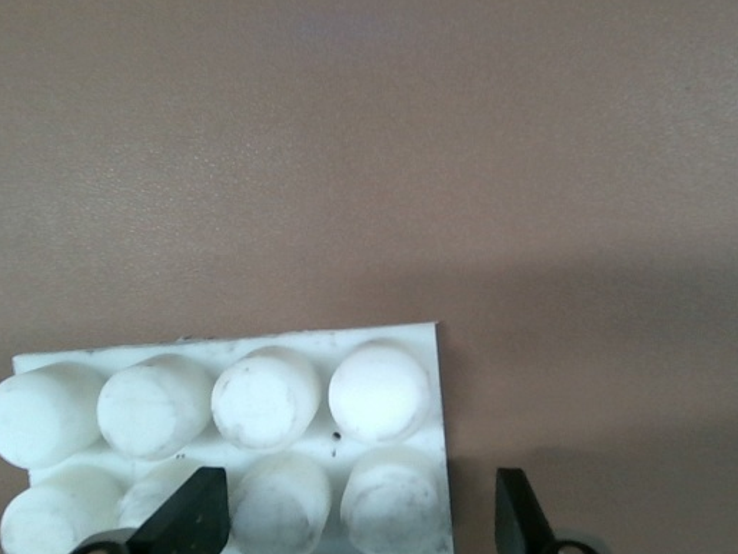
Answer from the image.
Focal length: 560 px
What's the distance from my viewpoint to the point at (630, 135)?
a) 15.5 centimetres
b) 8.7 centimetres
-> a
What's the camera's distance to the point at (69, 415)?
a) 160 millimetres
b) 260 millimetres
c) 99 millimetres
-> a
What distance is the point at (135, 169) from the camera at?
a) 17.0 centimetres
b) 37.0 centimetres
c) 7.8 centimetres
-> a
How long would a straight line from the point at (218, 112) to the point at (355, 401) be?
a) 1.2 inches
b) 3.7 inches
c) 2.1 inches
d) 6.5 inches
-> b
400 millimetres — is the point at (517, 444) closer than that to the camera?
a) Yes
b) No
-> a
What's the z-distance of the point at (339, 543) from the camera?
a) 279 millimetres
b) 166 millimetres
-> b
